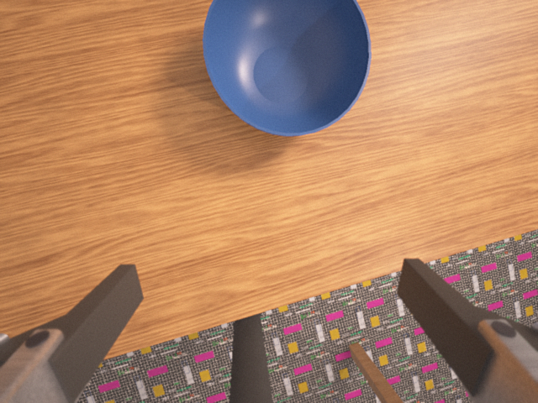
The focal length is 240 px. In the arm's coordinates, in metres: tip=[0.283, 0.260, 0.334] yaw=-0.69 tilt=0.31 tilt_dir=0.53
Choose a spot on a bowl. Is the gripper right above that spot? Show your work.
Bowl: at (287, 60)
Going straight down, the gripper lands at: (249, 213)
Error right in the picture ≈ 0.056 m
Error up in the picture ≈ 0.201 m
Picture right, in the arm's axes = (cos(yaw), sin(yaw)) = (cos(-0.69), sin(-0.69)) = (0.771, -0.637)
Picture up, in the arm's axes = (-sin(yaw), cos(yaw)) = (0.637, 0.771)
Move = error right · picture right + error up · picture up = 0.056 · (0.771, -0.637) + 0.201 · (0.637, 0.771) = (0.171, 0.119) m
New position = tip + move = (0.283, 0.260) + (0.171, 0.119) = (0.454, 0.379) m
Length of the move = √(0.171² + 0.119²) = 0.208 m
Lined up (within 0.02 m)? 0.208 ≥ 0.02, so no
